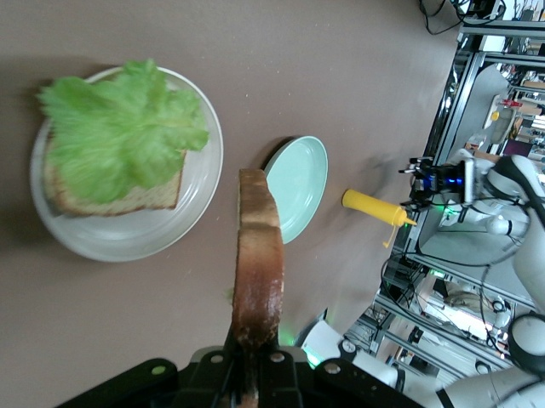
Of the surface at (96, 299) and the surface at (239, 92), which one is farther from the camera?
the surface at (239, 92)

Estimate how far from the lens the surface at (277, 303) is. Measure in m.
approximately 0.125 meters

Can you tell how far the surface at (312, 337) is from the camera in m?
approximately 0.975 meters

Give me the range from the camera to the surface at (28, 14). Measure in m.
approximately 0.245 meters

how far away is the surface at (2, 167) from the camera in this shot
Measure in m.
approximately 0.266 meters

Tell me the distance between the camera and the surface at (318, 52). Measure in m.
approximately 0.552 meters

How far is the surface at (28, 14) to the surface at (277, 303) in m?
approximately 0.285 meters

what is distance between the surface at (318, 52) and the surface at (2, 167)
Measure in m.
approximately 0.471 meters

